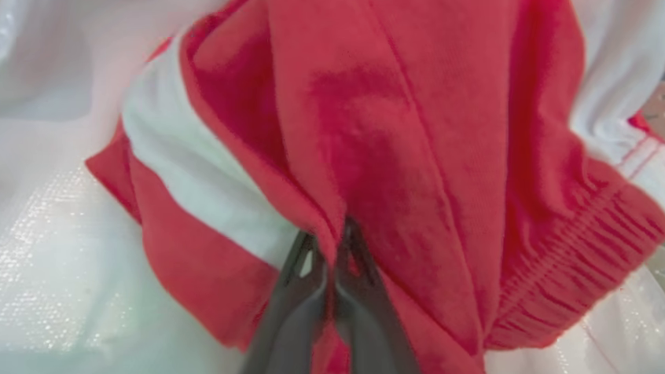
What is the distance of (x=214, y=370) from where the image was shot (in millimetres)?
127

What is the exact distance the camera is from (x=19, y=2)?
0.072 meters

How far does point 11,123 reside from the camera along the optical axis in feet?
0.298

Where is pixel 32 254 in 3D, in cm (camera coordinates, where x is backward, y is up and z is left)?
(-10.8, -2.0, 8.9)

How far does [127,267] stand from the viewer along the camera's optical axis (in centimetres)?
12.2

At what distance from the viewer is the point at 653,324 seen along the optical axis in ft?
0.486

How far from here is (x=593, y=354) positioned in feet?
0.498

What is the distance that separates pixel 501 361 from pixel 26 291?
167 mm

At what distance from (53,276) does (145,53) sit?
0.240 feet

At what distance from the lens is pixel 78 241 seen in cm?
11.5

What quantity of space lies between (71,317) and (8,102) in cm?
6.8

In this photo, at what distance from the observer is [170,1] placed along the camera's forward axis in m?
0.096

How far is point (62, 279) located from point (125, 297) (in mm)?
19

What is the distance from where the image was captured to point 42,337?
111 mm

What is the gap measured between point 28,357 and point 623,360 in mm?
214

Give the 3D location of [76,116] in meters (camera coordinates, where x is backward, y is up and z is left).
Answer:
(-0.101, 0.019, 0.069)

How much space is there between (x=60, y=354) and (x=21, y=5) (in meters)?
0.100

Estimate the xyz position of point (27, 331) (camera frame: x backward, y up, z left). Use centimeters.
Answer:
(-10.9, -4.4, 9.3)
